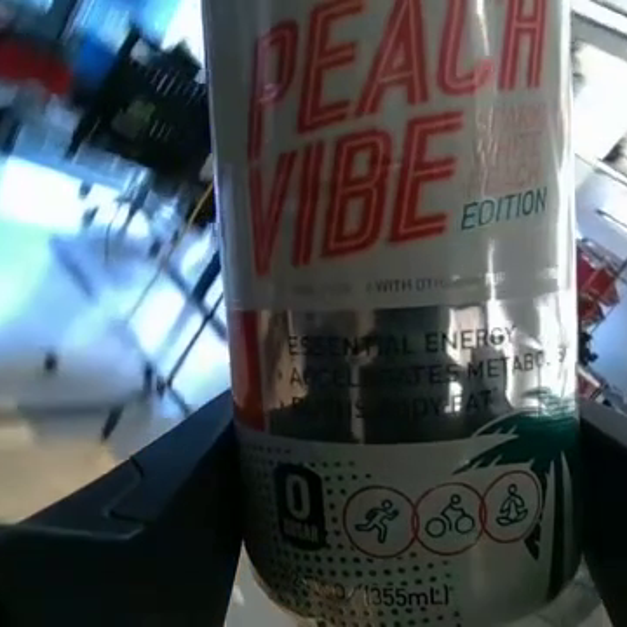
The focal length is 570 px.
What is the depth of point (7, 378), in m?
1.892
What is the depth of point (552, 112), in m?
0.076
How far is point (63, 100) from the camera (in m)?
2.175
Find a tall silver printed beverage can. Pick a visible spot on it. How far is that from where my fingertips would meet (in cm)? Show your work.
Where the fingertips would meet: pixel (417, 408), depth ≈ 10.9 cm
Tall silver printed beverage can: pixel (392, 98), depth ≈ 7.0 cm
Ahead = object depth - fingertip depth = 7.0 - 10.9 = -3.9 cm
Right of the fingertips ≈ -0.7 cm
Down from the fingertips ≈ -4.5 cm
Total distance = sqrt(ahead^2 + right^2 + down^2) = sqrt((-3.9)^2 + (-0.7)^2 + (-4.5)^2) = 6.0 cm
